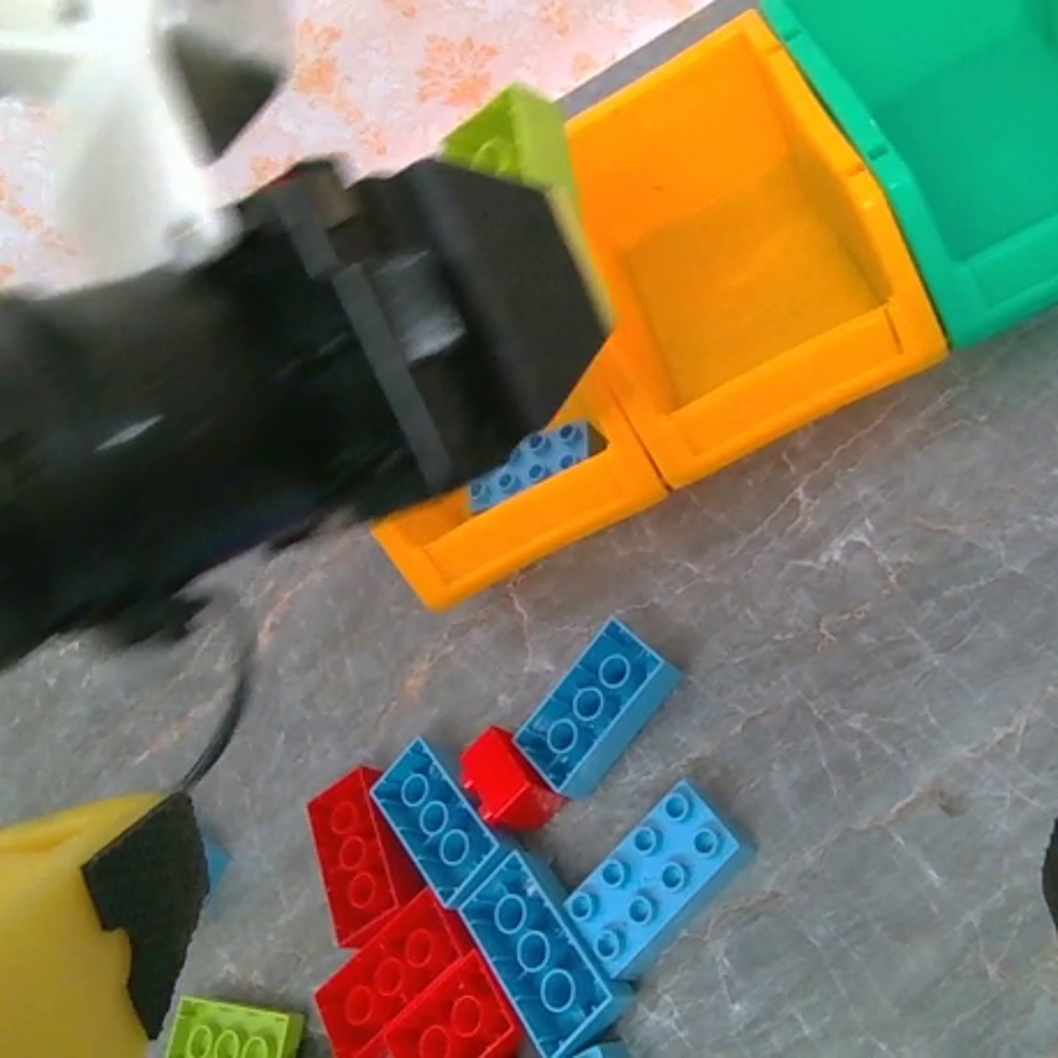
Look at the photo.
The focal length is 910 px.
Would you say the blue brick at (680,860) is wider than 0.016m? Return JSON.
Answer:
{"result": true}
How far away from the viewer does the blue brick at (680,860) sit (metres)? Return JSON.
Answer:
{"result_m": 0.310}
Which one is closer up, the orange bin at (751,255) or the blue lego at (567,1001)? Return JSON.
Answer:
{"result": "blue lego"}
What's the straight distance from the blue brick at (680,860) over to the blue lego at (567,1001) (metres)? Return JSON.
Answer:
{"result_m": 0.062}
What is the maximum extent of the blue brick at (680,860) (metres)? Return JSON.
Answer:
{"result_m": 0.063}
